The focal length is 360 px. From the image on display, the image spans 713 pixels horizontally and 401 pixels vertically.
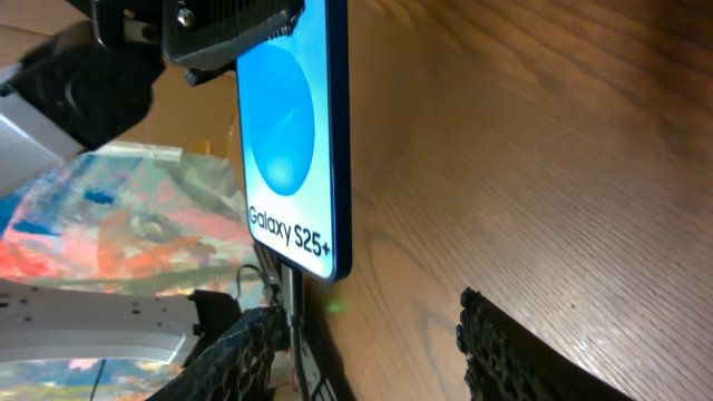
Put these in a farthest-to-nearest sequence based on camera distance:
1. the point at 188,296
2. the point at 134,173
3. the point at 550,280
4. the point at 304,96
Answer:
the point at 134,173
the point at 188,296
the point at 550,280
the point at 304,96

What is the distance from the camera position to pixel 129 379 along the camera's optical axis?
125.9 cm

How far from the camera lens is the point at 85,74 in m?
0.208

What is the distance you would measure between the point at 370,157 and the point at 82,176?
767 mm

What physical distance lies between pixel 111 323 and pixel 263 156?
323 mm

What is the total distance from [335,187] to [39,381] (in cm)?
147.0

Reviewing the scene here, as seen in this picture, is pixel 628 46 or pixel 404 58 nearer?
pixel 628 46

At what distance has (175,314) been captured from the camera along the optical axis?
0.404 m

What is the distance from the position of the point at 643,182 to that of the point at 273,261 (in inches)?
19.20

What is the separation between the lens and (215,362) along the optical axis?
6.5 cm

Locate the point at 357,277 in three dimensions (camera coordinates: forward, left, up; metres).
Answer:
(0.429, -0.005, -0.094)

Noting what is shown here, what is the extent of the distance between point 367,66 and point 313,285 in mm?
304

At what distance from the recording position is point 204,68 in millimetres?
158

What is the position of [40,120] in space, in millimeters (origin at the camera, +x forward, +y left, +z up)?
(212, 185, 46)

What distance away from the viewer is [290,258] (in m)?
0.145

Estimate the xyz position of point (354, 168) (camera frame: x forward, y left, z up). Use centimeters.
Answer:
(44.2, -0.2, 3.6)

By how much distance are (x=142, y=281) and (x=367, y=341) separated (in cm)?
93.0

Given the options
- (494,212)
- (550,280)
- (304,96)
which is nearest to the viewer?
(304,96)

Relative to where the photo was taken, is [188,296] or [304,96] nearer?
[304,96]

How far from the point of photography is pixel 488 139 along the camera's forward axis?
29.0 cm

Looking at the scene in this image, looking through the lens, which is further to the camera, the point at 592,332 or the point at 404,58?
the point at 404,58

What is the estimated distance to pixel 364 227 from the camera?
421mm

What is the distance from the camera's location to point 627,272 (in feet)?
0.686
